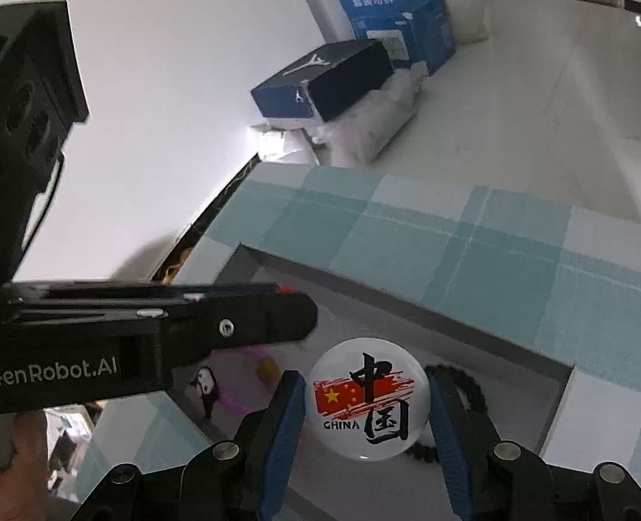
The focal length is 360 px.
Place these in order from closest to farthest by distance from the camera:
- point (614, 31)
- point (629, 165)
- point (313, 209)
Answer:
point (313, 209) → point (629, 165) → point (614, 31)

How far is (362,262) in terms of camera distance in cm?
23.8

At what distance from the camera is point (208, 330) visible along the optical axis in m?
0.102

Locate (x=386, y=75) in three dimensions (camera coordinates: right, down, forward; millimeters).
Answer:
(182, -558, 970)

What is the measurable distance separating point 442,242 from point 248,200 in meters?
0.190

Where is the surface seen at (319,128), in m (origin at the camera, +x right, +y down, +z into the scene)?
(-0.009, -0.359, 0.940)

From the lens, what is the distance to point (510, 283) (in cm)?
18.5

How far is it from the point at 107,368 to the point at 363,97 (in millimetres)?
1010

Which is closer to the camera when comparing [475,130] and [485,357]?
[485,357]

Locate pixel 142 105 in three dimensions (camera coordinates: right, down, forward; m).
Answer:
(-0.475, -0.406, 0.800)

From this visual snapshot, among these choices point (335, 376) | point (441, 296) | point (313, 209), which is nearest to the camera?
point (335, 376)

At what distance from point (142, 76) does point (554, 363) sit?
3.305 ft

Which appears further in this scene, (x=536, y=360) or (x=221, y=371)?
(x=221, y=371)

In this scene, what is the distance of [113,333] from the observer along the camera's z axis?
0.068 m

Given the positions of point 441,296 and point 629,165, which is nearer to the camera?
point 441,296

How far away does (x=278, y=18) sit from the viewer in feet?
3.127

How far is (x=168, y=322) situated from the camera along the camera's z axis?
0.082 metres

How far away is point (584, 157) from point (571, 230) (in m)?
0.750

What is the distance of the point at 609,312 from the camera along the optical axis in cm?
14.8

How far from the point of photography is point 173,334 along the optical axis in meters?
0.086

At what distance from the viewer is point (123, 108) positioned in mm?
767

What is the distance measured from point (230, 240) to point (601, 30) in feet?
5.870

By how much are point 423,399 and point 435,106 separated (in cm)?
108.7
